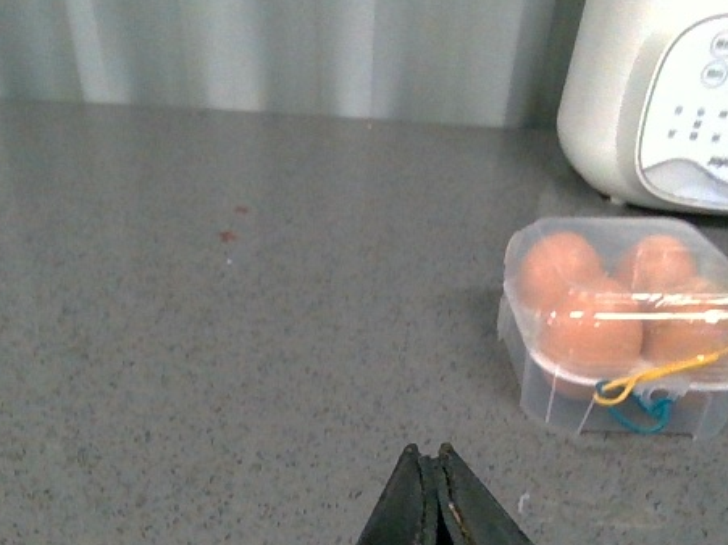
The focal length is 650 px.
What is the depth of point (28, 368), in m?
0.302
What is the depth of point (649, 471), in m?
0.260
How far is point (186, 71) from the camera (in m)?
0.727
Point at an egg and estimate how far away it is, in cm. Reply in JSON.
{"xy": [560, 262], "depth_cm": 28.9}
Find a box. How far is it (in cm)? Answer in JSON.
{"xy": [636, 331], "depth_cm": 26.0}
